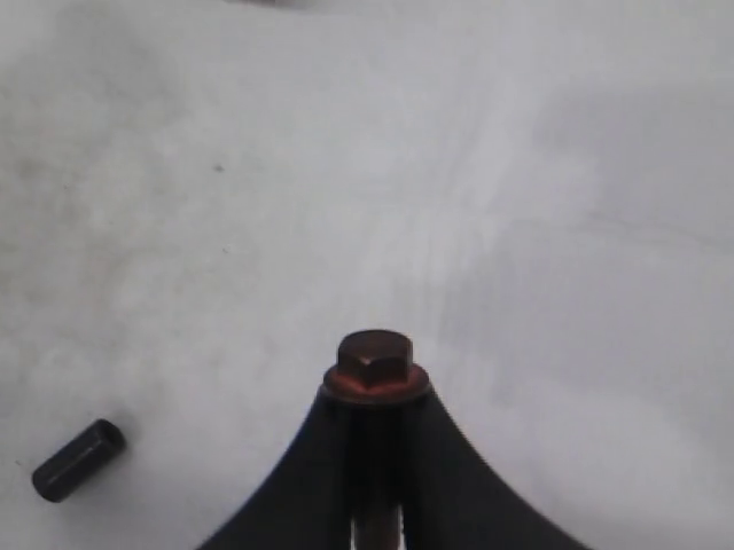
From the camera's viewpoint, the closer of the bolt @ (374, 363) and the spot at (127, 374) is the bolt @ (374, 363).
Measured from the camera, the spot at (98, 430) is 25.2 centimetres away.
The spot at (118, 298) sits 27.0 centimetres from the camera.
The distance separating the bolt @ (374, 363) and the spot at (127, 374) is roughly 20.8 centimetres.
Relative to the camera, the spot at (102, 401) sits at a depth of 26.2 centimetres.
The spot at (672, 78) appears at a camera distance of 27.5 centimetres.
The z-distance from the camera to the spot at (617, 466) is 24.8 centimetres.
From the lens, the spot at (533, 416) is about 25.1 centimetres away.
